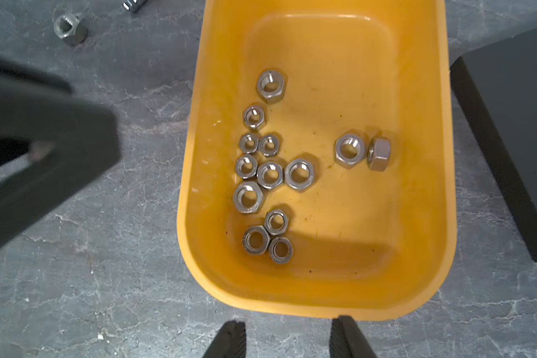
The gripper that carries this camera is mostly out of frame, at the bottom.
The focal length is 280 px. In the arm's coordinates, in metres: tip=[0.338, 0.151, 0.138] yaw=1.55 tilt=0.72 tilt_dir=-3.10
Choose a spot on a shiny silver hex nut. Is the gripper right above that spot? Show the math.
Shiny silver hex nut: at (378, 156)
Where the gripper would land: (296, 313)
Error right in the image ≈ 0.062 m
Error up in the image ≈ 0.099 m
Image right, in the arm's axes = (cos(yaw), sin(yaw)) = (cos(1.55), sin(1.55)) = (0.021, 1.000)
Image up, in the arm's axes = (-sin(yaw), cos(yaw)) = (-1.000, 0.021)
Move = error right × image right + error up × image up = 0.062 × (0.021, 1.000) + 0.099 × (-1.000, 0.021) = (-0.098, 0.064) m
Target = tip + move = (0.338, 0.151) + (-0.098, 0.064) = (0.240, 0.215) m
Length of the move = √((-0.098)² + 0.064²) = 0.117 m
Lined up (within 0.02 m)? 0.117 ≥ 0.02, so no
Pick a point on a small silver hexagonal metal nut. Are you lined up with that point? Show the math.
Small silver hexagonal metal nut: at (70, 29)
Where the gripper would land: (296, 313)
Error right in the image ≈ -0.229 m
Error up in the image ≈ 0.237 m
Image right, in the arm's axes = (cos(yaw), sin(yaw)) = (cos(1.55), sin(1.55)) = (0.021, 1.000)
Image up, in the arm's axes = (-sin(yaw), cos(yaw)) = (-1.000, 0.021)
Move = error right × image right + error up × image up = -0.229 × (0.021, 1.000) + 0.237 × (-1.000, 0.021) = (-0.242, -0.224) m
Target = tip + move = (0.338, 0.151) + (-0.242, -0.224) = (0.096, -0.073) m
Length of the move = √((-0.242)² + (-0.224)²) = 0.330 m
Lined up (within 0.02 m)? 0.330 ≥ 0.02, so no
